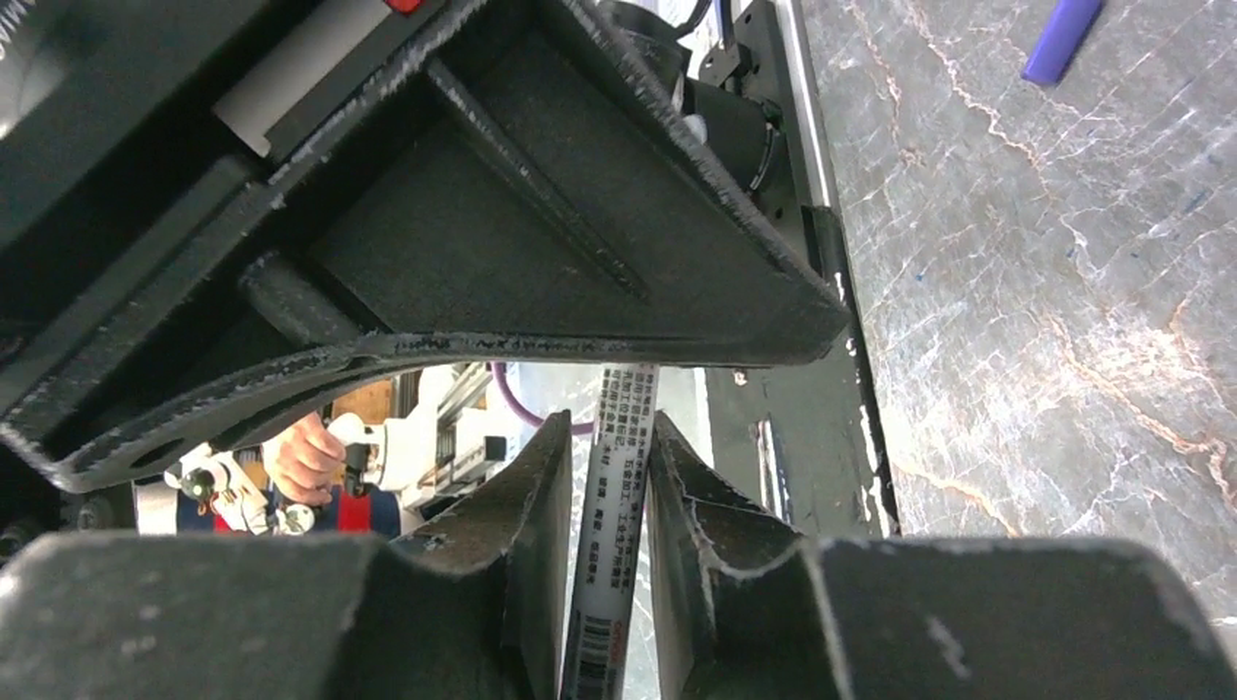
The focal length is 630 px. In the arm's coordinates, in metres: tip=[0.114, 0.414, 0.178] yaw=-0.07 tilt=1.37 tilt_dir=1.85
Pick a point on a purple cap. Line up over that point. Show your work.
Purple cap: at (1049, 47)
Where the gripper would land: (608, 422)
Offset right in the image: about 0.044 m
Offset up in the image: about 0.145 m
Image right, in the arm's axes = (cos(yaw), sin(yaw)) = (cos(-0.07), sin(-0.07)) = (0.998, -0.070)
Image up, in the arm's axes = (-sin(yaw), cos(yaw)) = (0.070, 0.998)
Move = offset right * image right + offset up * image up = 0.044 * (0.998, -0.070) + 0.145 * (0.070, 0.998) = (0.054, 0.142) m
Goal = tip + move = (0.114, 0.414) + (0.054, 0.142) = (0.168, 0.556) m
Distance to move = sqrt(0.054^2 + 0.142^2) = 0.152 m
Already lined up (within 0.02 m)? 0.152 >= 0.02, so no
